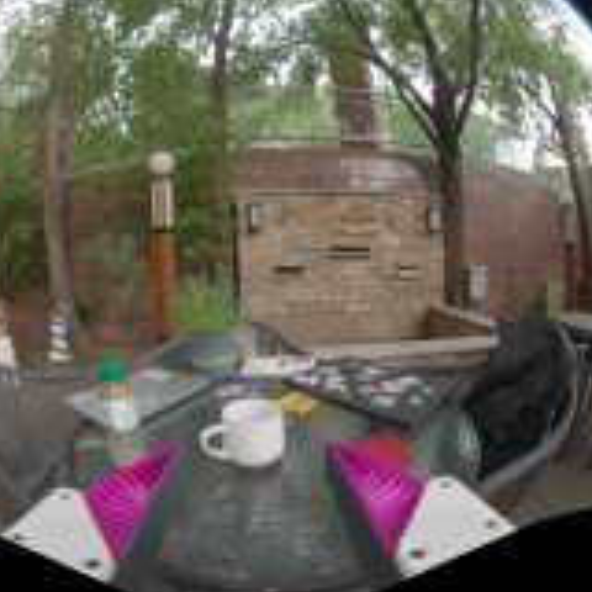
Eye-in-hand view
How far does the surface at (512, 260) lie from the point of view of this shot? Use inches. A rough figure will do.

179

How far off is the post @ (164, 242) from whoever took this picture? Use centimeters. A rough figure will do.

249

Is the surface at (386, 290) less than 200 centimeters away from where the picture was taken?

no

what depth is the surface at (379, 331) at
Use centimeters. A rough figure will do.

417

